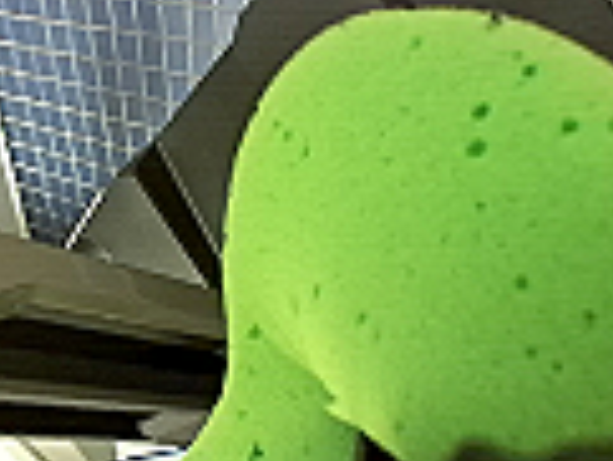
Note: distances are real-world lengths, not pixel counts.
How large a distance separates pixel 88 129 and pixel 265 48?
2.169ft

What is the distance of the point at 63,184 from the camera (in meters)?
0.990

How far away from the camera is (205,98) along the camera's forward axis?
1.513 ft

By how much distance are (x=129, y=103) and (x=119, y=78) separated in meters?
0.044

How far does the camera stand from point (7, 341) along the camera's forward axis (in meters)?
0.221

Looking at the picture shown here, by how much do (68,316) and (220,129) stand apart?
27.1 centimetres

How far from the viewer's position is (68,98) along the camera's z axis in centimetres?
87.2

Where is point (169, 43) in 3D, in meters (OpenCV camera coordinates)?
(-0.215, -0.297, 0.717)

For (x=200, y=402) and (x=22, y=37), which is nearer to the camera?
(x=200, y=402)

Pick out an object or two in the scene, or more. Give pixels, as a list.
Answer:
- bright green sponge (463,235)

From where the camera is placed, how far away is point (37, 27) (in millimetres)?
829

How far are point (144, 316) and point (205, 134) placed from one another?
0.269m

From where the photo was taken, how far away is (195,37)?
692 mm

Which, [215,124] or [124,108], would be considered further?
[124,108]

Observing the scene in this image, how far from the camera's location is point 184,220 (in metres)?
0.502

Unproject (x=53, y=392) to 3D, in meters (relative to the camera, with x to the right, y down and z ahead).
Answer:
(-0.114, 0.073, 0.205)

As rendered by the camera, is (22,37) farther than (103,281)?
Yes

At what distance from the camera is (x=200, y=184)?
494 millimetres
